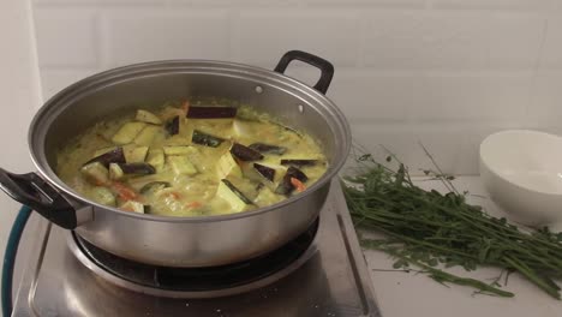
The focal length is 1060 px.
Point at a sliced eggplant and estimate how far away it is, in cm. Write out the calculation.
Position in the image: (211, 112)
Edge pixels: (187, 112), (235, 112)
Size in pixels = 235 - 187 = 48 px
Physical size ≈ 5.1 cm
Distance = focal length * physical size / size in pixels = 1060 * 5.1 / 48 = 112.6 cm
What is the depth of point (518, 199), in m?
1.185
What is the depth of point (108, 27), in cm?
115.4
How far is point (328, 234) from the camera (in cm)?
104.5
